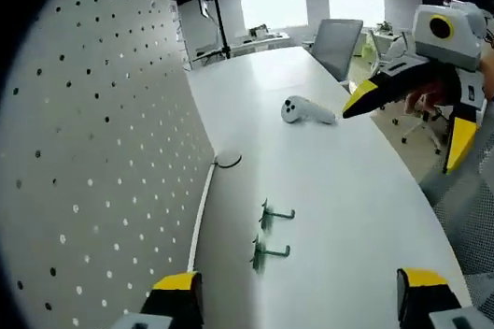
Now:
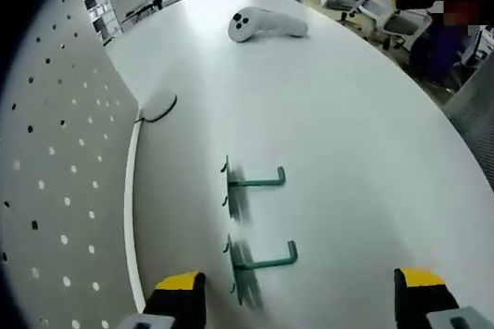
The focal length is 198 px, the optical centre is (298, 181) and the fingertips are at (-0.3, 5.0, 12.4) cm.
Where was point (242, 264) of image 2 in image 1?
[260, 250]
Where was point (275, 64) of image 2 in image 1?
[307, 146]
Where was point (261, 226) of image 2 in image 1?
[276, 237]
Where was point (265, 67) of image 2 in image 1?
[301, 147]
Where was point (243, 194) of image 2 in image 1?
[270, 220]
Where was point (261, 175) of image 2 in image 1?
[282, 212]
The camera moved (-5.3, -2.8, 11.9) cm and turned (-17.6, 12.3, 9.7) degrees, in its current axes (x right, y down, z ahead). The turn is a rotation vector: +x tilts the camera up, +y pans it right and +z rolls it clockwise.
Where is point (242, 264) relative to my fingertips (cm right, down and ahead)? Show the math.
In image 1: (260, 250)
Lens distortion: small
With the camera's turn undone = (260, 250) rotated by (17.6, -12.3, -9.7) degrees = (225, 198)
Shift in y = 198 - 264 = -66 px
Pixels from centre = 198 - 181 = 17 px
Depth = (focal length * move down - pixels from centre * move ahead) / shift = (198 * (-2.8) - 17 * 11.9) / (-66) = (-554.4 - 202.3) / (-66) = -756.7 / (-66) = 11.5 cm
Right of the camera ~ -3.6 cm
Down from the camera ~ 5.3 cm
From the fingertips = (right, down, depth) - fingertips = (-3.6, 5.3, 11.5) - (-0.3, 5.0, 12.4) = (-3.3, 0.3, -0.9) cm
If I closed now, would that point be between the fingertips? maybe
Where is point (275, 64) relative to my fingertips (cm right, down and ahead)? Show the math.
In image 1: (307, 146)
Lens distortion: too large to triangulate
Estimated depth ~ 21.4 cm
Right of the camera ~ -3.0 cm
Down from the camera ~ -14.5 cm
From the fingertips = (right, down, depth) - fingertips = (-3.0, -14.5, 21.4) - (-0.3, 5.0, 12.4) = (-2.7, -19.5, 9.0) cm
If I closed now, would that point be between the fingertips? no
